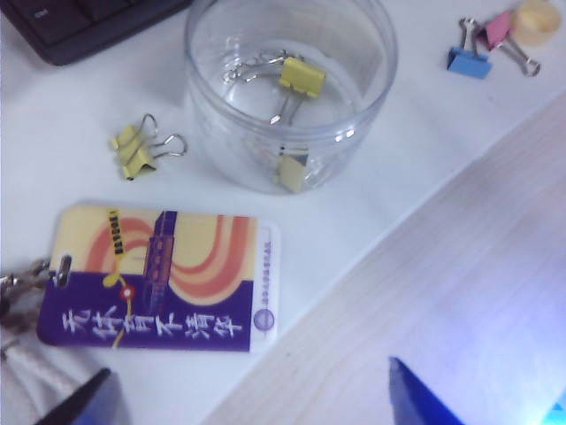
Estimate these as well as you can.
Operator: hey, is the blue clip located at (470, 64) to the right of the gripper right now?
Robot: yes
Operator: So in this frame, is the gripper off to the left or the right of the pink clip located at (496, 30)?
Robot: left
